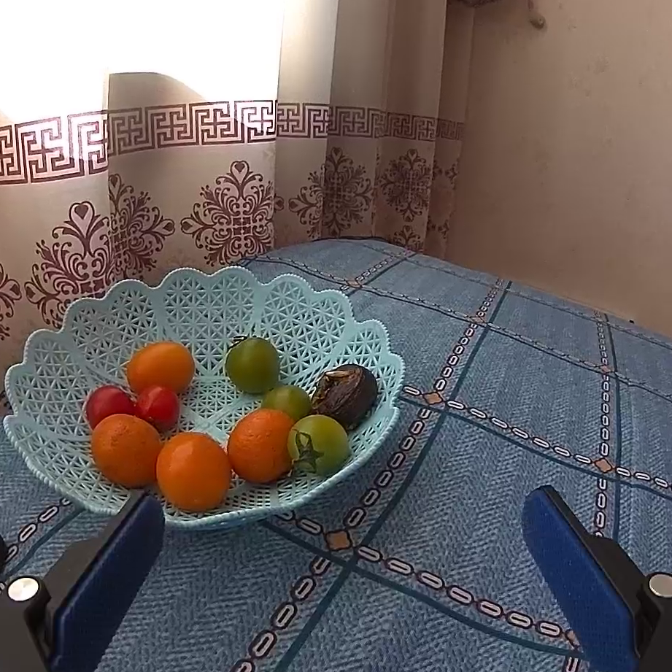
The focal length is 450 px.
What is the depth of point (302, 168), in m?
0.57
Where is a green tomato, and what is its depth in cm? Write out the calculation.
Location: (317, 441)
Endpoints: (287, 445), (349, 445)
Span in pixels = 349 - 287 = 62 px
Real span ≈ 2.8 cm
Depth = focal length · real span / span in pixels = 450 · 2.8 / 62 = 20.3 cm
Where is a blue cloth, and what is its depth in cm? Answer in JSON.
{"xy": [369, 659], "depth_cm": 15.3}
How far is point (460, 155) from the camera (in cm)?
111.8
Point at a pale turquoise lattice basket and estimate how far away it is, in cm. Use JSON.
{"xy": [199, 309], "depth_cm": 31.4}
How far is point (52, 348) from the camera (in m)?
0.23
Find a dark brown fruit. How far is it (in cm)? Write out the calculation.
Location: (345, 392)
Endpoints: (318, 380), (372, 406)
Span in pixels = √((372 - 318)² + (406 - 380)²) = 60 px
Real span ≈ 3.1 cm
Depth = focal length · real span / span in pixels = 450 · 3.1 / 60 = 23.2 cm
